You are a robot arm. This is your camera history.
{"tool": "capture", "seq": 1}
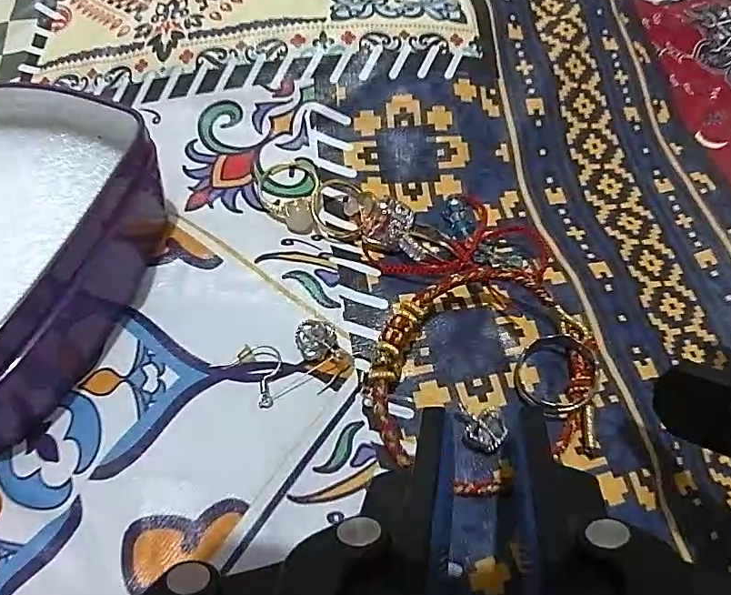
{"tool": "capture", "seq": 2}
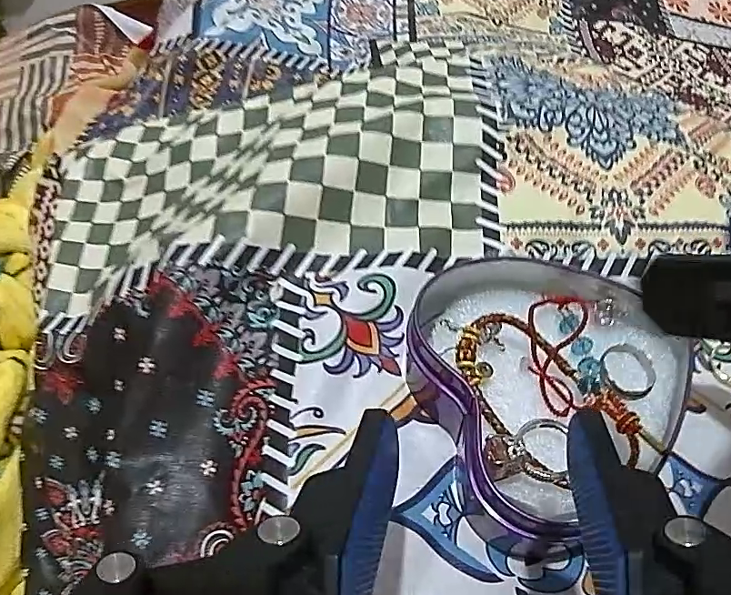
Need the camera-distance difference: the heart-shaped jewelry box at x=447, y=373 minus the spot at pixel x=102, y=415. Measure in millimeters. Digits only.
-45
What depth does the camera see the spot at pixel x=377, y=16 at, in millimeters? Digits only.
509
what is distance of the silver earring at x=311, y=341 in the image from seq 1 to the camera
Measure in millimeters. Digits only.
142
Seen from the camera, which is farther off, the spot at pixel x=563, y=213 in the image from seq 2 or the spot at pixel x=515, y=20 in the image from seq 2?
spot at pixel x=515, y=20 in the image from seq 2
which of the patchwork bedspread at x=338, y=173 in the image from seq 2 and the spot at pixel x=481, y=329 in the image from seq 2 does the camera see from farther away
patchwork bedspread at x=338, y=173 in the image from seq 2
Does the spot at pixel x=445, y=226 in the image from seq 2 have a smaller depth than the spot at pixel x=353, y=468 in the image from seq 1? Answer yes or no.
no
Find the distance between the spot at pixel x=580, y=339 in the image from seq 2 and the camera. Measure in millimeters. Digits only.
185
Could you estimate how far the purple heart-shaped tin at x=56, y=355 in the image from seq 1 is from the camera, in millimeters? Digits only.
116
